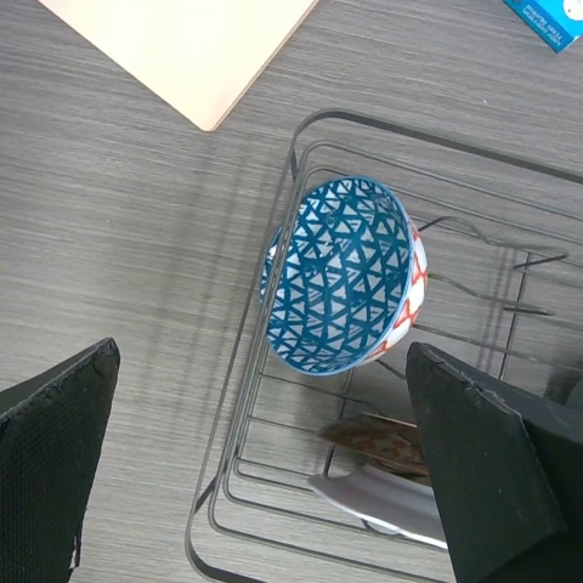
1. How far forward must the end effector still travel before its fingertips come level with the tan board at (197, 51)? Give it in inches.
10.9
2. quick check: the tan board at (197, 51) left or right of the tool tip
left
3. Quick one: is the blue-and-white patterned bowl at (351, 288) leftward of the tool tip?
nope
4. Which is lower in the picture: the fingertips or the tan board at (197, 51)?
the fingertips
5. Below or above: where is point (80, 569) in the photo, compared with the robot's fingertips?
below
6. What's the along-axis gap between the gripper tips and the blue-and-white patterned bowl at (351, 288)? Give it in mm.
125
